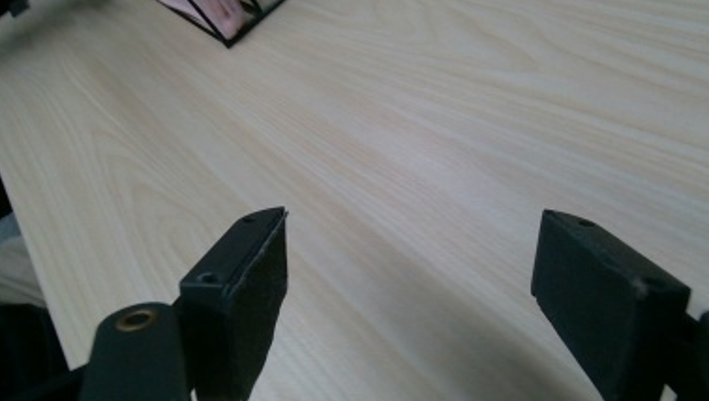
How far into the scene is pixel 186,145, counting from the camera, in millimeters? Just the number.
243
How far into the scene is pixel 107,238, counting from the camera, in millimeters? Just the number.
225
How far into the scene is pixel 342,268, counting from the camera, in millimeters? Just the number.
163
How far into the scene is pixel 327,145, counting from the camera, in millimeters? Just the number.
201
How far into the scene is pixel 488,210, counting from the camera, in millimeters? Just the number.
152
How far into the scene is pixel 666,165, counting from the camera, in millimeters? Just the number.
137
